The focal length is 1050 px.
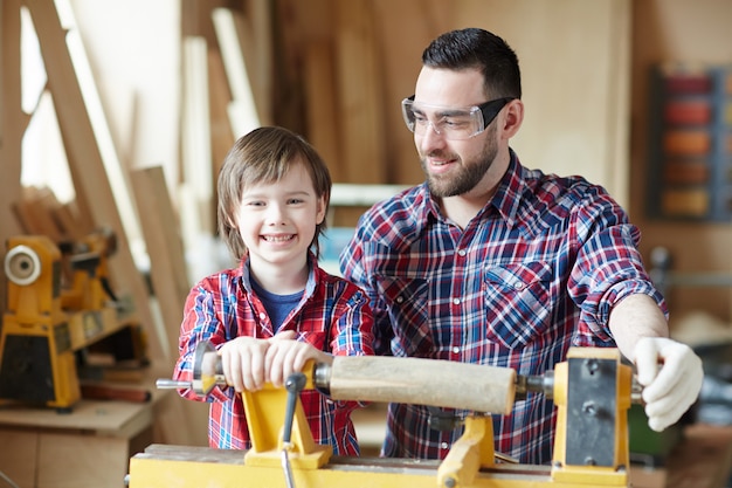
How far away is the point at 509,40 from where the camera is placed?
4969 mm

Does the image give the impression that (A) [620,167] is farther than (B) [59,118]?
Yes

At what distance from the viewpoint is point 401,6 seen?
5453mm

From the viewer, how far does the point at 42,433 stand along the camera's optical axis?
2842 mm

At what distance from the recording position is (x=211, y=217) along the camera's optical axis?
4.82 meters

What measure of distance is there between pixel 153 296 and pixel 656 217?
2984mm

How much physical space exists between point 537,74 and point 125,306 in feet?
8.06

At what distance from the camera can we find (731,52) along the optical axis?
559 centimetres

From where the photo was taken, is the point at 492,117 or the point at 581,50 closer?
the point at 492,117

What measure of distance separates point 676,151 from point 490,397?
4611 millimetres

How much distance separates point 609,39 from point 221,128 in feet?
6.09

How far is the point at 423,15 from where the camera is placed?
5.43m

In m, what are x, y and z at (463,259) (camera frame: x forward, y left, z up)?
(2.23, -0.21, -0.03)

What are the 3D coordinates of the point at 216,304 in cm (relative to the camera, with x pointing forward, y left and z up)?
(195, 28, -11)

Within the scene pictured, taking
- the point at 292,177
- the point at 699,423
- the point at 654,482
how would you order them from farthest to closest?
the point at 699,423 → the point at 654,482 → the point at 292,177

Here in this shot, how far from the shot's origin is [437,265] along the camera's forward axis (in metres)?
2.24

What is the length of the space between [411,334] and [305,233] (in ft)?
1.47

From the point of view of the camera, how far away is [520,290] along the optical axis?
2182mm

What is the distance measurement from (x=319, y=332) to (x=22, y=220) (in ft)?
4.67

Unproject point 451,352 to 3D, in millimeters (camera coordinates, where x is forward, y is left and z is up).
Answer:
(2229, -183, -231)

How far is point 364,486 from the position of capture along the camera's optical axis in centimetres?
151

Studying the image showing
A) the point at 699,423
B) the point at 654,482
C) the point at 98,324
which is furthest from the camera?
the point at 699,423
